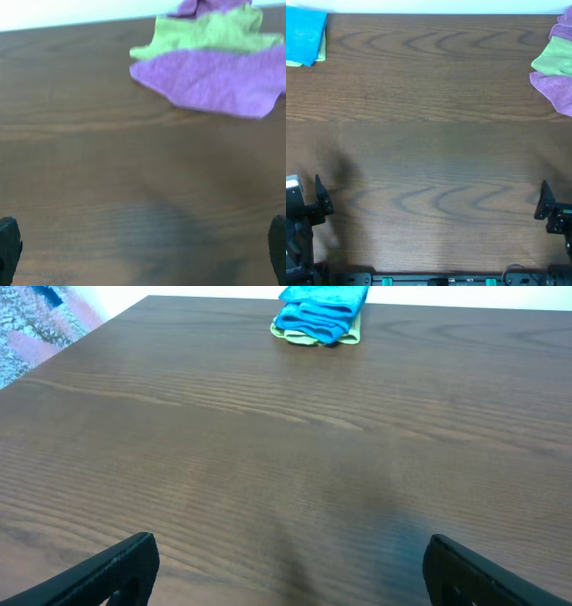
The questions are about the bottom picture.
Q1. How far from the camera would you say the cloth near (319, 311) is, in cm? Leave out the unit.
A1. 41.4

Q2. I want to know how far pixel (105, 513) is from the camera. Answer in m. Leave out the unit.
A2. 0.261

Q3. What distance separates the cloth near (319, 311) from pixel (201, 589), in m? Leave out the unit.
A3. 0.378

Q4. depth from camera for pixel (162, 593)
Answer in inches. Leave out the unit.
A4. 8.3

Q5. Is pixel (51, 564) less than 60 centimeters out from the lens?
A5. yes

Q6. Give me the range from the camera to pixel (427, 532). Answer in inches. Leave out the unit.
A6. 9.0

